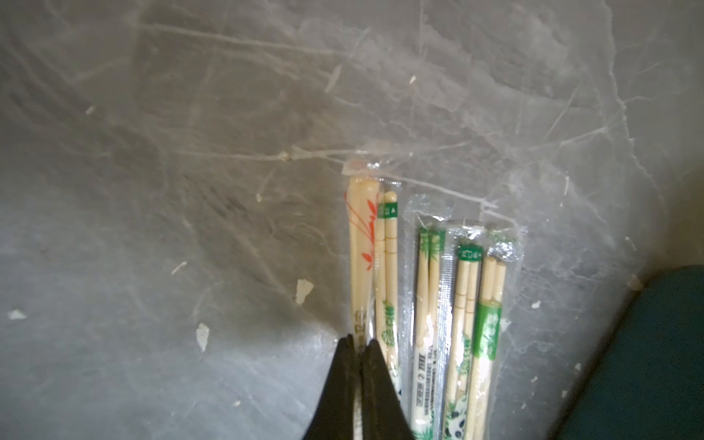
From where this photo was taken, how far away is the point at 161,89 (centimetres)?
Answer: It's about 8.5 centimetres away.
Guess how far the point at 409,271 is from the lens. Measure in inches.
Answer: About 4.5 inches from the camera.
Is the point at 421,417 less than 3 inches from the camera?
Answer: No
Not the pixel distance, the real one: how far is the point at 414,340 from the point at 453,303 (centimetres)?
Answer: About 2.6 centimetres, straight-line.
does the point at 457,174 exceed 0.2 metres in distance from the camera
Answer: No
